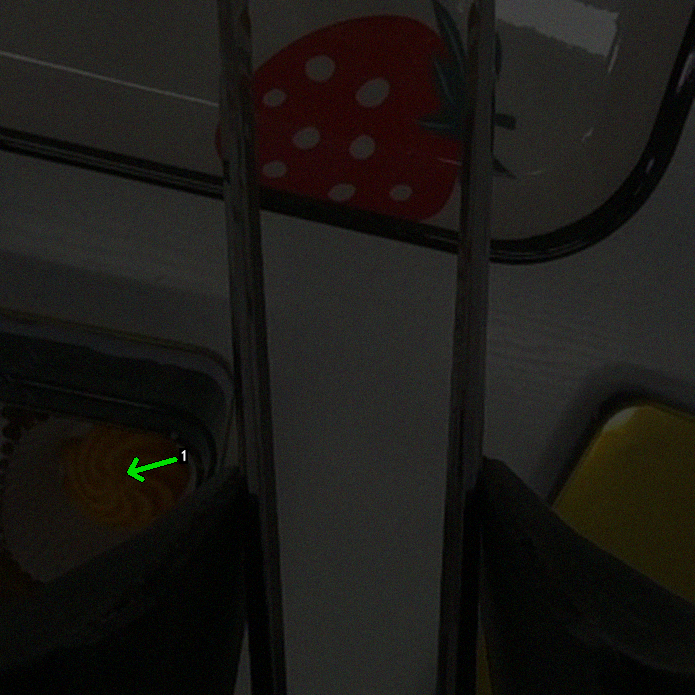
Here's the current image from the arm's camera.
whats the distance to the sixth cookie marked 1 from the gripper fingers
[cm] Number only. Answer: 15.1
